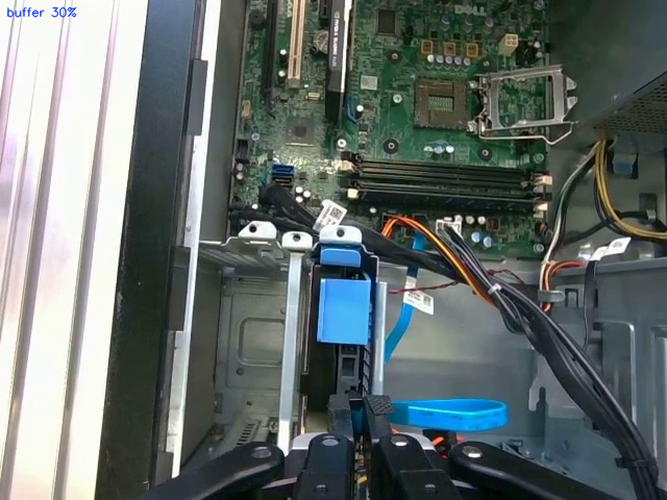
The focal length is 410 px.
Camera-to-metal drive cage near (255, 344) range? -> Close to 31.8 cm.
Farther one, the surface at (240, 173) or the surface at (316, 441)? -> The surface at (240, 173), it's more distant.
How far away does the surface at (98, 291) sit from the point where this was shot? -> 32.1 cm.
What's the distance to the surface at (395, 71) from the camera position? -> 33.0 cm or so.
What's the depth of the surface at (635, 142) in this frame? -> Roughly 31.8 cm from the viewpoint.
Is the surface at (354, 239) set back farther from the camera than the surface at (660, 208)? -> No.
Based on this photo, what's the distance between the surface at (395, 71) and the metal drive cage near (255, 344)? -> Roughly 24.3 cm in a straight line.
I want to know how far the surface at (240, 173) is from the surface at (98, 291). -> Close to 14.5 cm.
